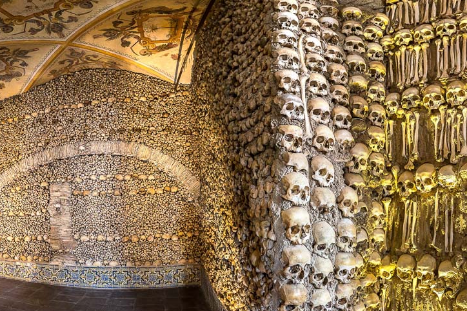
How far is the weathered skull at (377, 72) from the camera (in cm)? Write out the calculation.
Edge pixels: (377, 61), (377, 81)
Real size ≈ 15.3 cm
Size in the image = 81 - 61 = 20 px
Focal length ≈ 280 px
Depth = focal length × real size / size in the image = 280 × 15.3 / 20 = 214.2 cm
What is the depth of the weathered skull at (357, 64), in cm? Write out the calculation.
Edge pixels: (346, 63), (366, 63)
Real size ≈ 15.4 cm
Size in the image = 366 - 346 = 20 px
Depth = focal length × real size / size in the image = 280 × 15.4 / 20 = 215.6 cm
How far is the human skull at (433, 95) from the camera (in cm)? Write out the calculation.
Edge pixels: (432, 84), (432, 110)
Real size ≈ 18.1 cm
Size in the image = 110 - 84 = 26 px
Depth = focal length × real size / size in the image = 280 × 18.1 / 26 = 194.9 cm
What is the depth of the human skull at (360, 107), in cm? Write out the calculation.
Edge pixels: (359, 96), (359, 118)
Real size ≈ 16.7 cm
Size in the image = 118 - 96 = 22 px
Depth = focal length × real size / size in the image = 280 × 16.7 / 22 = 212.5 cm
